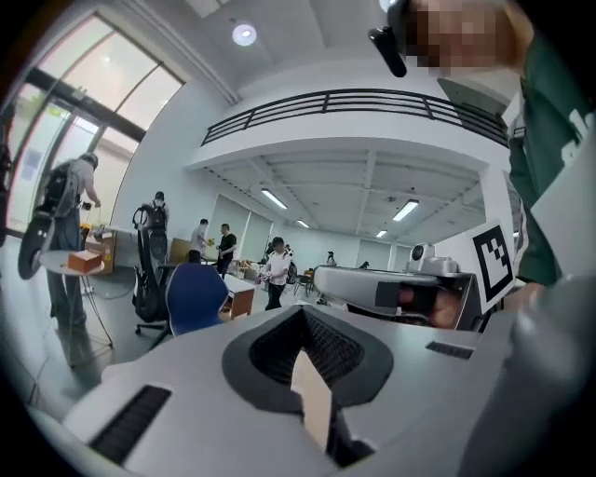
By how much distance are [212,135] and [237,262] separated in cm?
339.3

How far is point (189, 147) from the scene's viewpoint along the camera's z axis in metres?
2.408

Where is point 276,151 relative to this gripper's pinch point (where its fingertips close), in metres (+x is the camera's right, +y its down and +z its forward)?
(-0.317, -1.206, 1.580)

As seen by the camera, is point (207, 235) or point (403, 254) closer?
point (207, 235)

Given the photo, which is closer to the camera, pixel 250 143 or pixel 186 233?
pixel 250 143

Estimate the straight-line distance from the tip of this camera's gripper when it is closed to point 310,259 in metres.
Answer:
5.099

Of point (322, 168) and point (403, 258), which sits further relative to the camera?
point (403, 258)

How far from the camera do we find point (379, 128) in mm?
1127

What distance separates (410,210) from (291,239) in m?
4.093

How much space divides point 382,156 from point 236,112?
11.256 feet

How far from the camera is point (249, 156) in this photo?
189.7 centimetres

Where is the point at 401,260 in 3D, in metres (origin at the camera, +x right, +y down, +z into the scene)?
(3.690, 0.816, 4.389)

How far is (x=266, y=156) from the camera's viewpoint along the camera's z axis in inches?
86.46

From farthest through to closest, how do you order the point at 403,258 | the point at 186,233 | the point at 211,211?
the point at 403,258, the point at 211,211, the point at 186,233

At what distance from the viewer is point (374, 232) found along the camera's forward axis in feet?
14.978

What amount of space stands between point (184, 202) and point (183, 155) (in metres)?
1.093

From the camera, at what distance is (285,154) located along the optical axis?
2.079 metres

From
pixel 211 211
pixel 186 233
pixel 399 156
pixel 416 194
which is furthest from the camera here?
pixel 211 211

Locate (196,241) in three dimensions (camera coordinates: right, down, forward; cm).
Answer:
(-235.6, 9.1, 279.2)

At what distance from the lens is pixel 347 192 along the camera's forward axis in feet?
9.356

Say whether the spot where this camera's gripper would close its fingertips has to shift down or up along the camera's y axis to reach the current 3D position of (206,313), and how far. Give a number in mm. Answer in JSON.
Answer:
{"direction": "down", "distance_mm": 482}

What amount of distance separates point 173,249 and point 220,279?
2669mm

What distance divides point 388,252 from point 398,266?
25.72 inches

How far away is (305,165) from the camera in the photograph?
2277mm

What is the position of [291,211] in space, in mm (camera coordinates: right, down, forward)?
(-290, -903, 4840)

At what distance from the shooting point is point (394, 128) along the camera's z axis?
1071 millimetres

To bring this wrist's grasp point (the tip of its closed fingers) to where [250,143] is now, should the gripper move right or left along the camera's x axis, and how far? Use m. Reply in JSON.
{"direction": "left", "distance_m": 0.706}
